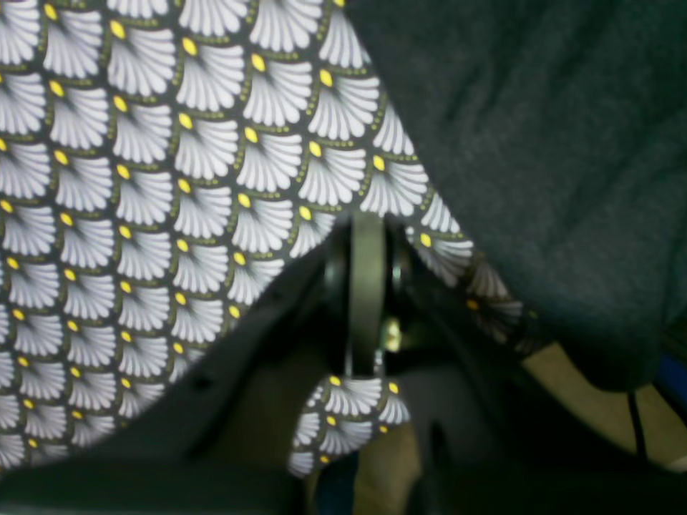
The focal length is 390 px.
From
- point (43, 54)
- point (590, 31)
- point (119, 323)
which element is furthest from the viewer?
point (119, 323)

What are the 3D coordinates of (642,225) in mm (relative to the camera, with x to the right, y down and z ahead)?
(104, -11, 130)

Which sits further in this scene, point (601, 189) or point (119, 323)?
point (119, 323)

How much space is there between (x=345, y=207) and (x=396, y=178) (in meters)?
0.03

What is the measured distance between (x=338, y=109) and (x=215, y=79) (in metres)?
0.05

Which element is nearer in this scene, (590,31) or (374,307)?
(374,307)

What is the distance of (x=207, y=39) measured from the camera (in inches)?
6.00

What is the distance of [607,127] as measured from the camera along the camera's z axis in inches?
5.00

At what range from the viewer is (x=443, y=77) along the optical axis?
0.439 ft

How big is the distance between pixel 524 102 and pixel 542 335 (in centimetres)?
10.5

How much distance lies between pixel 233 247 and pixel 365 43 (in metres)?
0.10

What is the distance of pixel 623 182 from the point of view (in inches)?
5.11

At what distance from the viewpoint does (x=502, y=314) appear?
0.17 meters

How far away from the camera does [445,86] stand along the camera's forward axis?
0.441 feet

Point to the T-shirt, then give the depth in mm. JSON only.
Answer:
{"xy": [595, 159], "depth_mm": 130}

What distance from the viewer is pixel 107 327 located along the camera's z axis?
198 millimetres

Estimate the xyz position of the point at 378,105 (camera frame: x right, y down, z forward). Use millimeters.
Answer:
(14, -60, 154)

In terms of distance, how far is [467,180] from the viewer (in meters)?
0.14
